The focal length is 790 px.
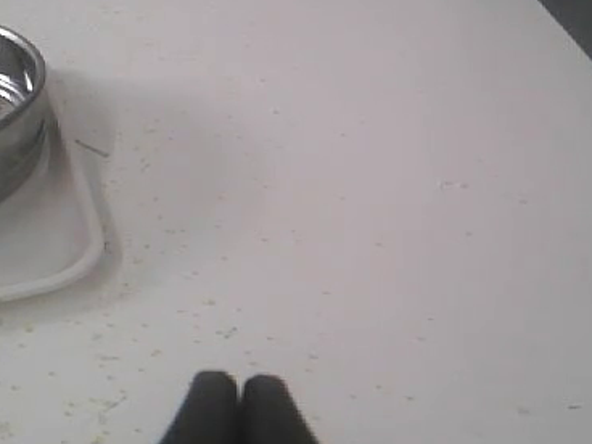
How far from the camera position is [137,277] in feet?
1.244

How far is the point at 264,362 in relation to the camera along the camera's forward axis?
0.336 meters

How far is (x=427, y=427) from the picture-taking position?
0.312 meters

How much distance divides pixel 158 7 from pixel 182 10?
0.073 feet

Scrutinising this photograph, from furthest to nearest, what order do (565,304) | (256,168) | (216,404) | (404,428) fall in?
(256,168), (565,304), (404,428), (216,404)

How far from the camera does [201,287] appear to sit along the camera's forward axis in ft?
1.229

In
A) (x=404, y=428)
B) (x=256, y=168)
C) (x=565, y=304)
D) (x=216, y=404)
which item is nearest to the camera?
(x=216, y=404)

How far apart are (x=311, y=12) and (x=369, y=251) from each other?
0.307m

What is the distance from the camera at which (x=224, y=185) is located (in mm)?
444

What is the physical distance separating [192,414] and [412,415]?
9.07 inches

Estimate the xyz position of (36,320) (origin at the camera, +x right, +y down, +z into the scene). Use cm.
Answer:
(-11.8, 4.5, 35.4)

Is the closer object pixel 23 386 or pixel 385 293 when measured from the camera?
pixel 23 386

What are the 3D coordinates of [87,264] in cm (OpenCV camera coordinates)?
(-10.1, 2.1, 37.9)

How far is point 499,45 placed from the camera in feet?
1.934

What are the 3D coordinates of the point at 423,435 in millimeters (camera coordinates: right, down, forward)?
(49, 81, 309)

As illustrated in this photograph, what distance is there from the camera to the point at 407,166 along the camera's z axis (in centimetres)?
46.0

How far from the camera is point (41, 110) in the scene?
0.427 meters

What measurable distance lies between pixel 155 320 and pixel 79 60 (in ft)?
0.934

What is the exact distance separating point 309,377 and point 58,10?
0.441 meters

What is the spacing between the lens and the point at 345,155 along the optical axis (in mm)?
469

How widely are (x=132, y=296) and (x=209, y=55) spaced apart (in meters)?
0.262

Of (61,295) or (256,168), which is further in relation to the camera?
(256,168)

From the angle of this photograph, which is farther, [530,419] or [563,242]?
[563,242]
